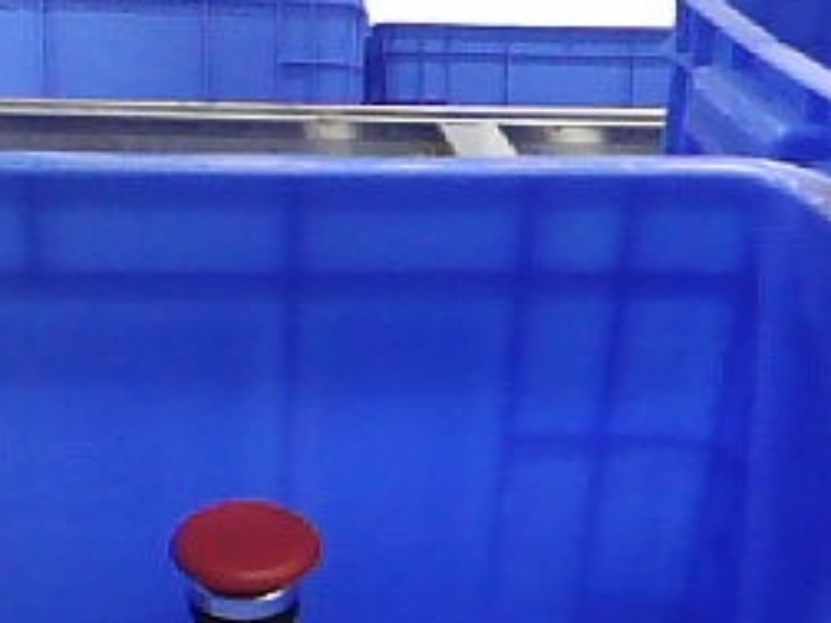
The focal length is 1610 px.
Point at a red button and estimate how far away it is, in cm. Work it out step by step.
Location: (245, 548)
Endpoints: (173, 548), (321, 548)
Size in the image = 321 - 173 = 148 px
Physical size ≈ 3.7 cm
Depth = focal length × physical size / size in the image = 1610 × 3.7 / 148 = 40.2 cm
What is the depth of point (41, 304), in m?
0.424
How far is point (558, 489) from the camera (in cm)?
46.1
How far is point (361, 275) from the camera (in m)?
0.427
